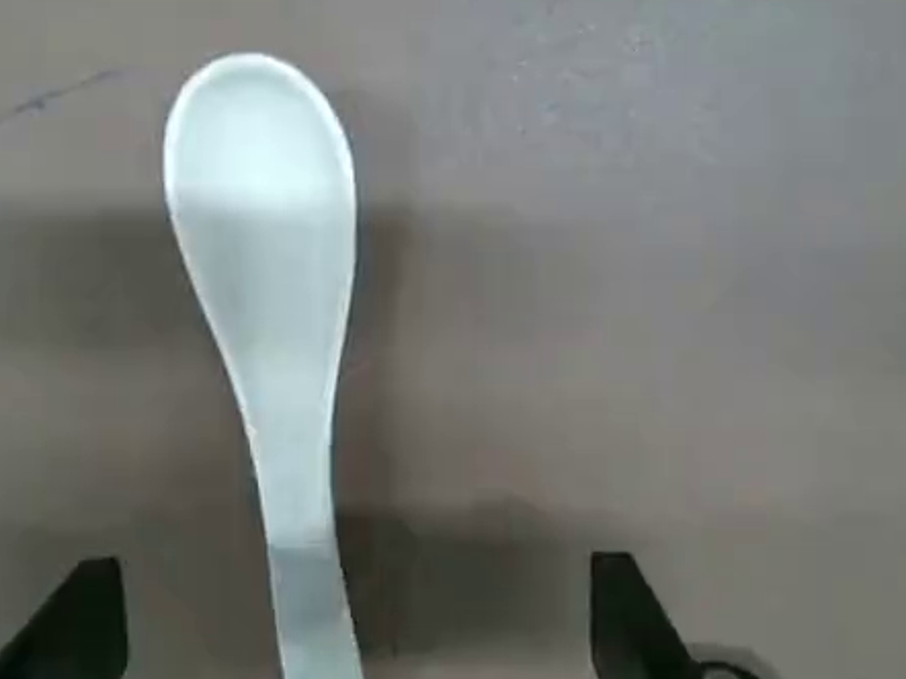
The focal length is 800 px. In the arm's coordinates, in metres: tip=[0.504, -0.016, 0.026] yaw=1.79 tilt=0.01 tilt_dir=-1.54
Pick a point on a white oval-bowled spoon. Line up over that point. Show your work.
White oval-bowled spoon: at (257, 156)
Spot straight below the gripper: (371, 519)
Gap right in the picture ≈ -0.019 m
Gap up in the picture ≈ 0.079 m
Picture right, in the arm's axes = (cos(yaw), sin(yaw)) = (cos(1.79), sin(1.79)) = (-0.217, 0.976)
Picture up, in the arm's axes = (-sin(yaw), cos(yaw)) = (-0.976, -0.217)
Move = gap right * picture right + gap up * picture up = -0.019 * (-0.217, 0.976) + 0.079 * (-0.976, -0.217) = (-0.073, -0.036) m
Goal = tip + move = (0.504, -0.016) + (-0.073, -0.036) = (0.431, -0.052) m
Distance to move = sqrt((-0.073)^2 + (-0.036)^2) = 0.081 m
Lined up to begin with (within 0.02 m)? 0.081 >= 0.02, so no
